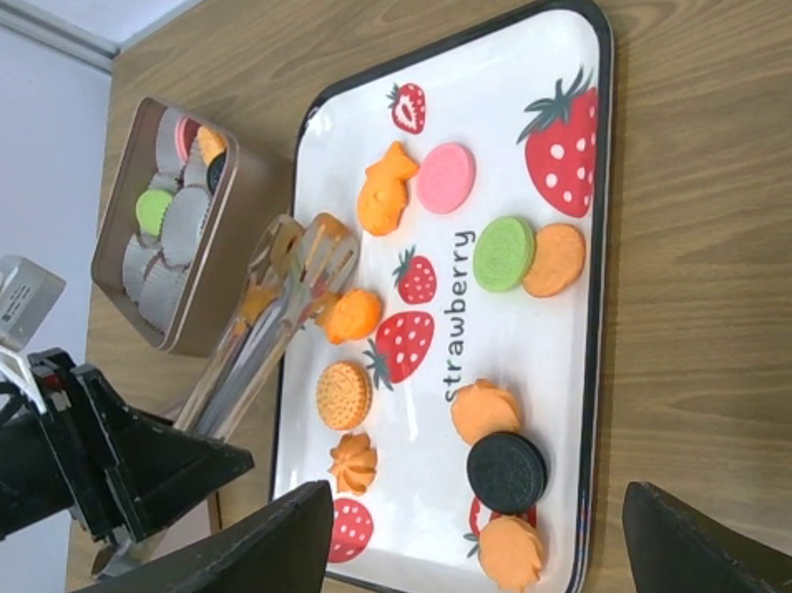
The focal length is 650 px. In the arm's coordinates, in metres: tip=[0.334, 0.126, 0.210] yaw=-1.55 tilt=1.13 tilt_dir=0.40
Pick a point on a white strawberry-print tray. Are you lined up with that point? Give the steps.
White strawberry-print tray: pixel (517, 90)
Spot straight below the gripper: (732, 466)
Gap right in the image ≈ -0.113 m
Gap up in the image ≈ 0.226 m
Image right, in the arm's axes = (cos(yaw), sin(yaw)) = (cos(-1.55), sin(-1.55)) = (0.021, -1.000)
Image up, in the arm's axes = (-sin(yaw), cos(yaw)) = (1.000, 0.021)
Move = gap right * image right + gap up * image up = -0.113 * (0.021, -1.000) + 0.226 * (1.000, 0.021) = (0.224, 0.118) m
Target = tip + move = (0.334, 0.126) + (0.224, 0.118) = (0.558, 0.244) m
Length of the move = sqrt(0.224^2 + 0.118^2) = 0.253 m
Lined up (within 0.02 m)? 0.253 >= 0.02, so no
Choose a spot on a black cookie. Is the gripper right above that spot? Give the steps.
Black cookie: pixel (507, 464)
Spot straight below the gripper: (732, 466)
Gap right in the image ≈ -0.111 m
Gap up in the image ≈ 0.001 m
Image right, in the arm's axes = (cos(yaw), sin(yaw)) = (cos(-1.55), sin(-1.55)) = (0.021, -1.000)
Image up, in the arm's axes = (-sin(yaw), cos(yaw)) = (1.000, 0.021)
Move = gap right * image right + gap up * image up = -0.111 * (0.021, -1.000) + 0.001 * (1.000, 0.021) = (-0.001, 0.111) m
Target = tip + move = (0.334, 0.126) + (-0.001, 0.111) = (0.333, 0.237) m
Length of the move = sqrt((-0.001)^2 + 0.111^2) = 0.111 m
Lined up (within 0.02 m)? 0.111 >= 0.02, so no
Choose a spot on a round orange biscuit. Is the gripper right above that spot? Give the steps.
Round orange biscuit: pixel (344, 389)
Spot straight below the gripper: (732, 466)
Gap right in the image ≈ -0.253 m
Gap up in the image ≈ 0.053 m
Image right, in the arm's axes = (cos(yaw), sin(yaw)) = (cos(-1.55), sin(-1.55)) = (0.021, -1.000)
Image up, in the arm's axes = (-sin(yaw), cos(yaw)) = (1.000, 0.021)
Move = gap right * image right + gap up * image up = -0.253 * (0.021, -1.000) + 0.053 * (1.000, 0.021) = (0.048, 0.254) m
Target = tip + move = (0.334, 0.126) + (0.048, 0.254) = (0.382, 0.380) m
Length of the move = sqrt(0.048^2 + 0.254^2) = 0.258 m
Lined up (within 0.02 m)? 0.258 >= 0.02, so no
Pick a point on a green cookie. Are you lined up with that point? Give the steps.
Green cookie: pixel (502, 258)
Spot straight below the gripper: (732, 466)
Gap right in the image ≈ -0.120 m
Gap up in the image ≈ 0.120 m
Image right, in the arm's axes = (cos(yaw), sin(yaw)) = (cos(-1.55), sin(-1.55)) = (0.021, -1.000)
Image up, in the arm's axes = (-sin(yaw), cos(yaw)) = (1.000, 0.021)
Move = gap right * image right + gap up * image up = -0.120 * (0.021, -1.000) + 0.120 * (1.000, 0.021) = (0.117, 0.123) m
Target = tip + move = (0.334, 0.126) + (0.117, 0.123) = (0.451, 0.249) m
Length of the move = sqrt(0.117^2 + 0.123^2) = 0.170 m
Lined up (within 0.02 m)? 0.170 >= 0.02, so no
